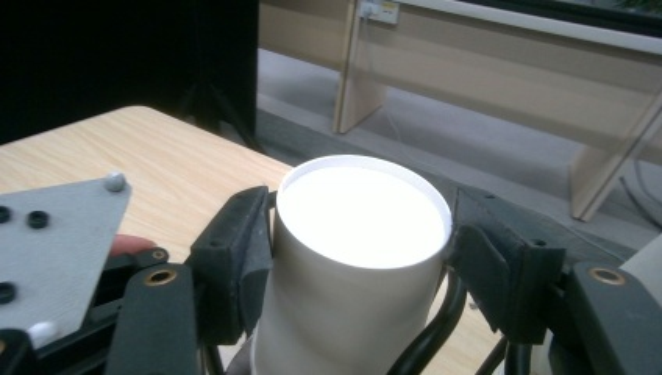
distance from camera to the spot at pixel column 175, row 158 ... 0.378 m
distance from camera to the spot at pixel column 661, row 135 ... 1.119 m
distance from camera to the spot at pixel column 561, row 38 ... 1.153 m
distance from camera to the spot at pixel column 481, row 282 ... 0.082 m
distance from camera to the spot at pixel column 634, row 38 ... 1.033 m
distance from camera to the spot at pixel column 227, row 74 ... 1.339 m
